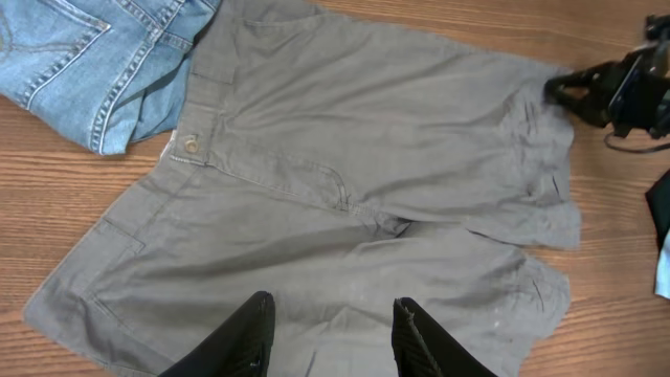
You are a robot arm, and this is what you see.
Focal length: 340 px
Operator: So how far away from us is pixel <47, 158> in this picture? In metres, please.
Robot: 0.363 metres
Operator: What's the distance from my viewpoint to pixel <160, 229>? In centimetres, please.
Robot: 37.0 centimetres
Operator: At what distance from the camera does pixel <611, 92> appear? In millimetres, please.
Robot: 376 millimetres
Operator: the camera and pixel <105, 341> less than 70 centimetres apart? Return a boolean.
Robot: true
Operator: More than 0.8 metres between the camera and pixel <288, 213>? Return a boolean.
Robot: false
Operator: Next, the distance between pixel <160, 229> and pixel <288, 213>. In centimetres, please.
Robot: 14.0 centimetres
